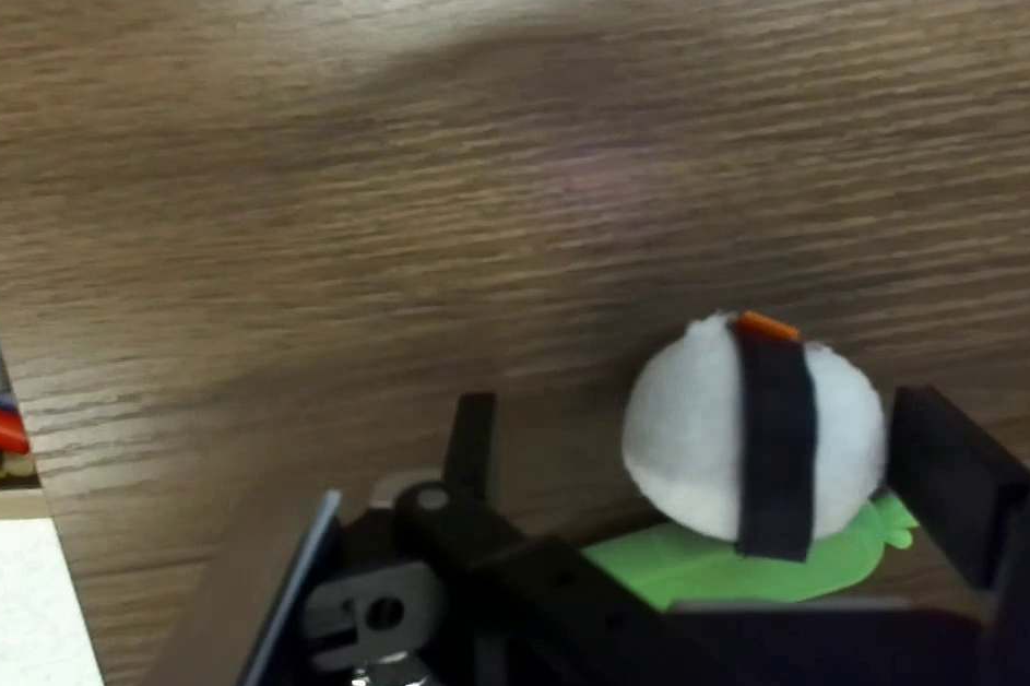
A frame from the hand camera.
Input: How wide is the small plush toy at (753, 417) from the gripper's point of view? [meters] Roughly is fine.
Output: 0.05
Input: Quick one: depth of the small plush toy at (753, 417)? [meters] Roughly is fine.
Output: 0.14
